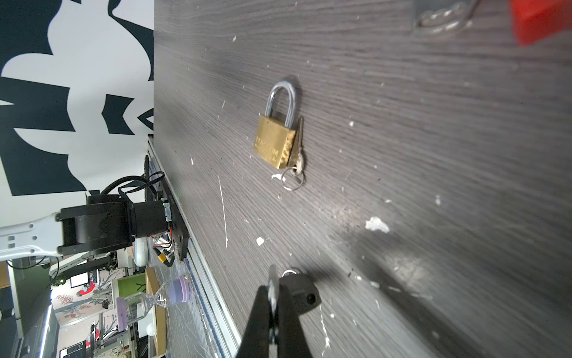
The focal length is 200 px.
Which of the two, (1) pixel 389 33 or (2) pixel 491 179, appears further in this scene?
(1) pixel 389 33

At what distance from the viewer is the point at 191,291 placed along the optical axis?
0.33 meters

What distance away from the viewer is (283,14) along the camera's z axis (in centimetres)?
13.8

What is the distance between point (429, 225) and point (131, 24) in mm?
679

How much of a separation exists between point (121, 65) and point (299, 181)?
608 millimetres

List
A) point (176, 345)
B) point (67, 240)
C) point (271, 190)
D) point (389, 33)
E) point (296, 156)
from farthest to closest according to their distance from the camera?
point (176, 345), point (67, 240), point (271, 190), point (296, 156), point (389, 33)

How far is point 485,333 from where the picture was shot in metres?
0.07

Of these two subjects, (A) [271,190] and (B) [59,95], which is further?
(B) [59,95]

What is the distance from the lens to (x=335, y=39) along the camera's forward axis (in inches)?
4.30

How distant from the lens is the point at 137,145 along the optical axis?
60.3 cm

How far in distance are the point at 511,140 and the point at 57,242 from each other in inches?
18.47

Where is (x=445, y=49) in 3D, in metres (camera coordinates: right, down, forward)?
(0.064, -0.046, 0.075)

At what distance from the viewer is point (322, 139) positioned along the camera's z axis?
4.70 inches

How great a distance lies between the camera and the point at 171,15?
34.0 cm

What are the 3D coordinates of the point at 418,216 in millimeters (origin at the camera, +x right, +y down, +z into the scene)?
(61, 14, 85)

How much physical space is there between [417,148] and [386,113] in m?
0.02

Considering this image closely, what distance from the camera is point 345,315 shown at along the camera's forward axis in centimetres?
11.5

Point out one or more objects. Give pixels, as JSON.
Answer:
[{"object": "black-headed key", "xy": [301, 294]}]
